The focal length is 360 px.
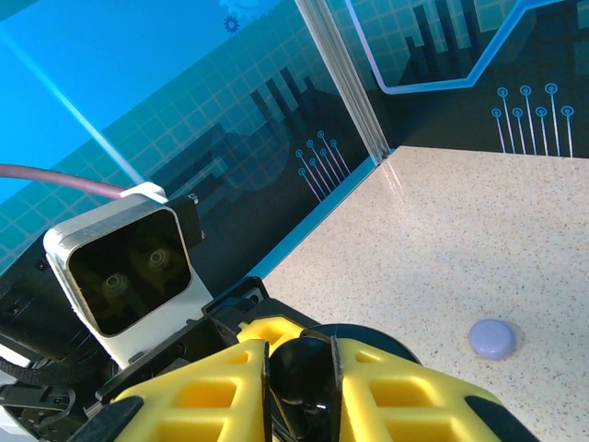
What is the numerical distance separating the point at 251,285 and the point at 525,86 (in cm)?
59.5

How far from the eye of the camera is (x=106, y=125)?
2.042 feet

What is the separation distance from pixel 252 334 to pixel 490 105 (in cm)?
66.3

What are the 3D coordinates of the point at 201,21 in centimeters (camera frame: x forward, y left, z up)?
(66.6, 17.7, 37.8)

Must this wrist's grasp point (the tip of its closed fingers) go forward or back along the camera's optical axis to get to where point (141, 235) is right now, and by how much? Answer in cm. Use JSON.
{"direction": "forward", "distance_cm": 3.9}

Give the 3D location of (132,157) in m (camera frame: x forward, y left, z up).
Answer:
(0.656, 0.298, 0.122)

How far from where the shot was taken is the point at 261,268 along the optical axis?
81.5 centimetres

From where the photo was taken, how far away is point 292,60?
77.7 centimetres

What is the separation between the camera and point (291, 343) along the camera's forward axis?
0.09 meters

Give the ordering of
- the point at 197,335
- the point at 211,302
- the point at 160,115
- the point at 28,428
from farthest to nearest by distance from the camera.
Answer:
the point at 160,115, the point at 28,428, the point at 211,302, the point at 197,335

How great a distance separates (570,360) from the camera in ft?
1.25

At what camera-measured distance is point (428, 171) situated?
29.69 inches

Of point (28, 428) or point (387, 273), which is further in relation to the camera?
point (387, 273)

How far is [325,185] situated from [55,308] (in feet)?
2.45

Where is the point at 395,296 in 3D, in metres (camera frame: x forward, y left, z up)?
(0.559, -0.155, -0.112)

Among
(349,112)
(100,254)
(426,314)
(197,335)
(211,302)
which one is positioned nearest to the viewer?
(100,254)

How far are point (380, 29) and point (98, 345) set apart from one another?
2.382 feet

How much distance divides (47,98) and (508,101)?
2.492 ft

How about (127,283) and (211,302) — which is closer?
(127,283)

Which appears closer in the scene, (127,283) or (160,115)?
(127,283)

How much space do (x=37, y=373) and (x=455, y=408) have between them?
0.24 m

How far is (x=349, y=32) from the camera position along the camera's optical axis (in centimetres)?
76.4

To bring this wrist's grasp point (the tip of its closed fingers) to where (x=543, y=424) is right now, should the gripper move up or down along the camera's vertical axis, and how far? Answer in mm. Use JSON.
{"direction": "down", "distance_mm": 163}

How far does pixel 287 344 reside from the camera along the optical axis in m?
0.09

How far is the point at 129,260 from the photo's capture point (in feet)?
0.43

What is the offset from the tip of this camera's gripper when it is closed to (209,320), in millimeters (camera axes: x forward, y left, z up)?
(70, 41, -9)

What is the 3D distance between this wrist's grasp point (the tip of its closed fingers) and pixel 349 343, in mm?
15
